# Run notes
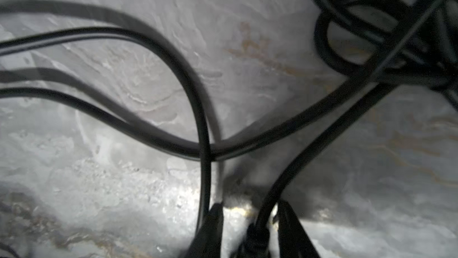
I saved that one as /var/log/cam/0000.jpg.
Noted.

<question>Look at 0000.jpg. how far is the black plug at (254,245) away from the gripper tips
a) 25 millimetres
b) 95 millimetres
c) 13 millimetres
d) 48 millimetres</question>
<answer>c</answer>
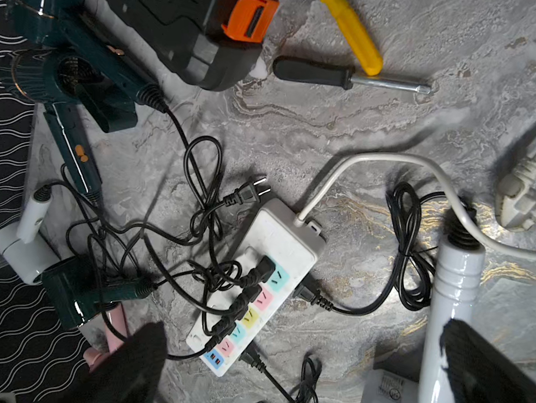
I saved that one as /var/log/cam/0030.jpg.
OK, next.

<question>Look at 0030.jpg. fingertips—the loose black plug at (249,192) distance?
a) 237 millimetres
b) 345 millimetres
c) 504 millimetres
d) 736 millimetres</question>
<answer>a</answer>
